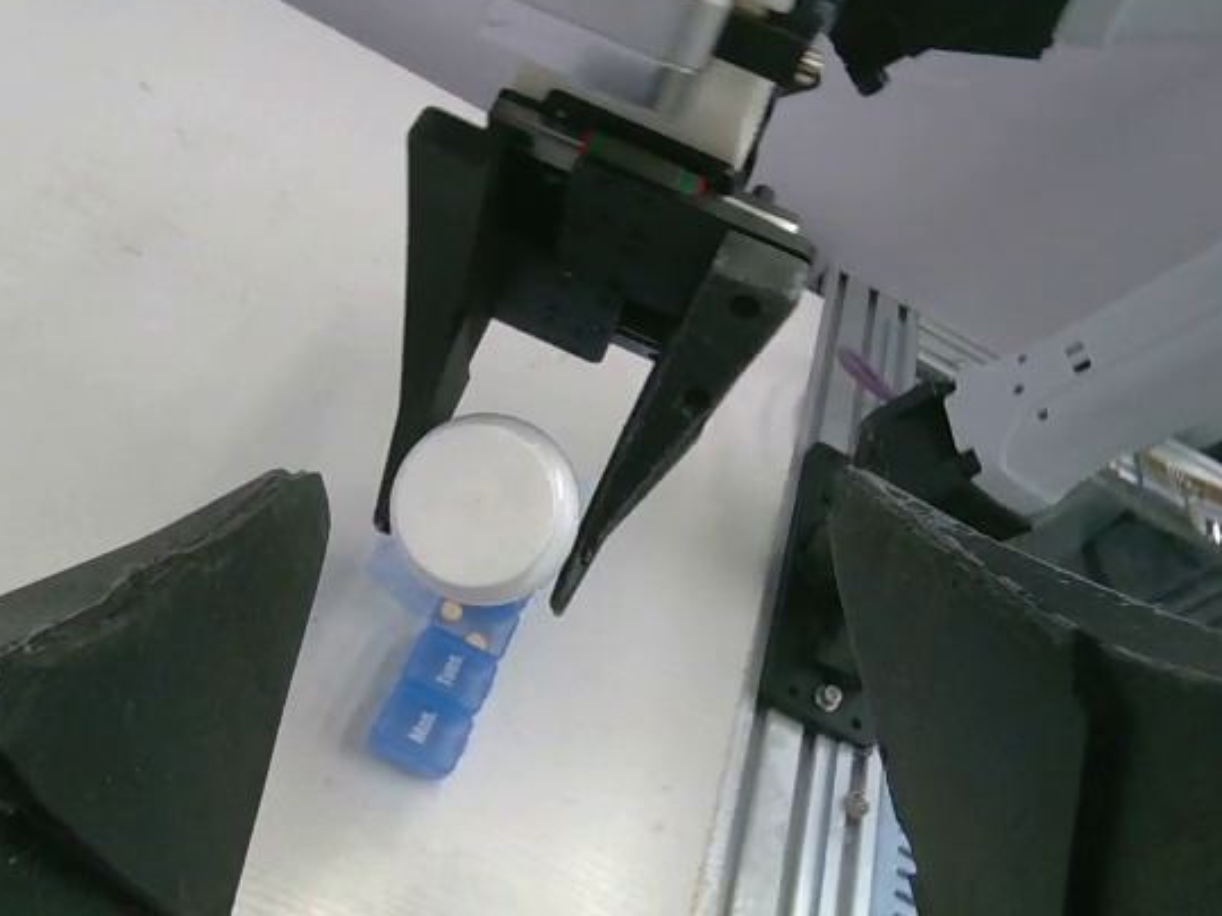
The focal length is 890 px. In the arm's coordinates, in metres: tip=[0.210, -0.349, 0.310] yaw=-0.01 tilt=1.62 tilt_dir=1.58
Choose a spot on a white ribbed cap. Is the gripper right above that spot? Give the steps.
White ribbed cap: at (488, 495)
Spot straight below the gripper: (319, 887)
Offset right in the picture: about -0.001 m
Offset up in the picture: about 0.037 m
Picture right, in the arm's axes = (cos(yaw), sin(yaw)) = (cos(-0.01), sin(-0.01)) = (1.000, -0.010)
Picture up, in the arm's axes = (-sin(yaw), cos(yaw)) = (0.010, 1.000)
Move = offset right * picture right + offset up * picture up = -0.001 * (1.000, -0.010) + 0.037 * (0.010, 1.000) = (-0.001, 0.037) m
Goal = tip + move = (0.210, -0.349) + (-0.001, 0.037) = (0.209, -0.312) m
Distance to move = sqrt((-0.001)^2 + 0.037^2) = 0.037 m
Lined up (within 0.02 m)? 0.037 >= 0.02, so no
